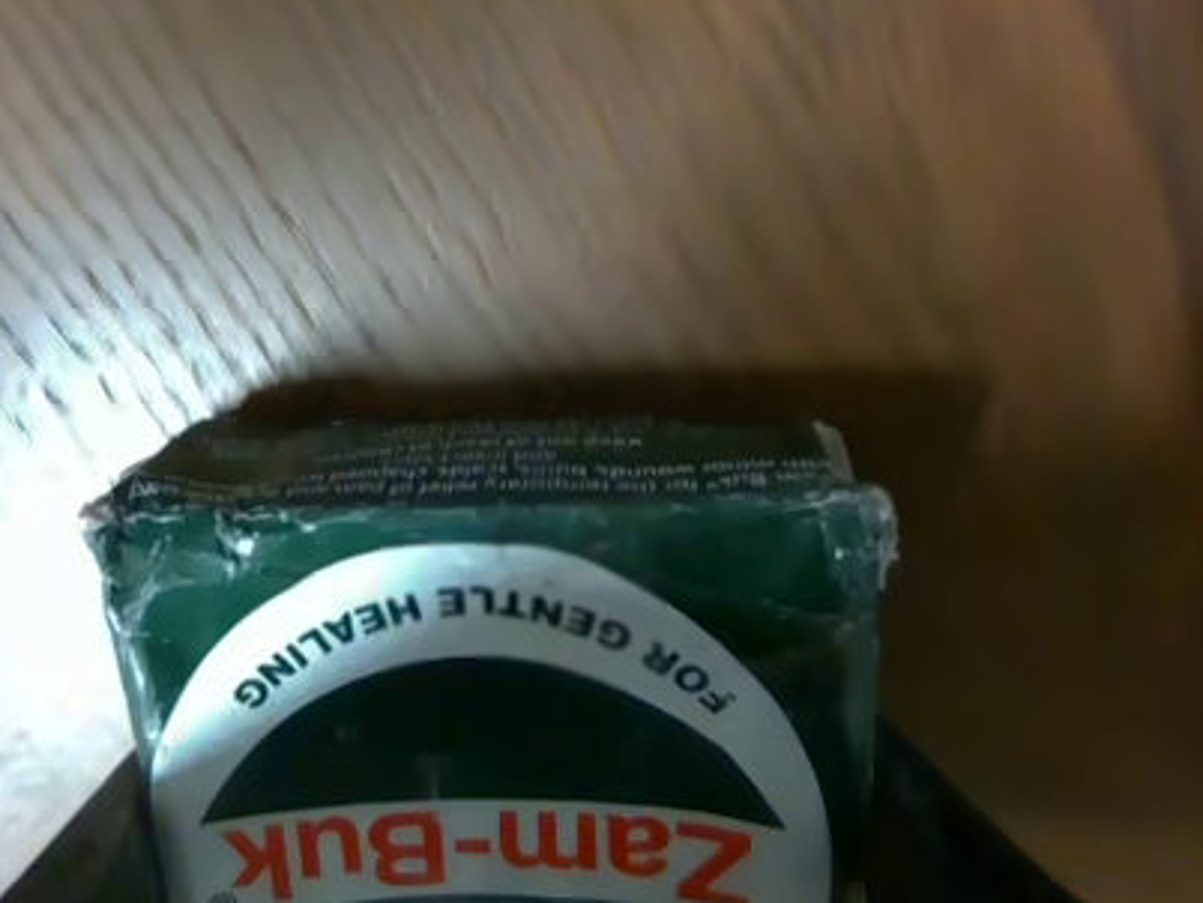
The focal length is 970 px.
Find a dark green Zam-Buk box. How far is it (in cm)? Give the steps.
Location: (498, 632)
Endpoints: (133, 710), (875, 710)
Size in the image = 875 - 133 = 742 px
Physical size ≈ 5.3 cm
Distance from the camera = focal length × physical size / size in the image = 970 × 5.3 / 742 = 6.9 cm
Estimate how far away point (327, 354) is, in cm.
9.6
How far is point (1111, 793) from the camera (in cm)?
9.5
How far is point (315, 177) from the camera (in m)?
0.091
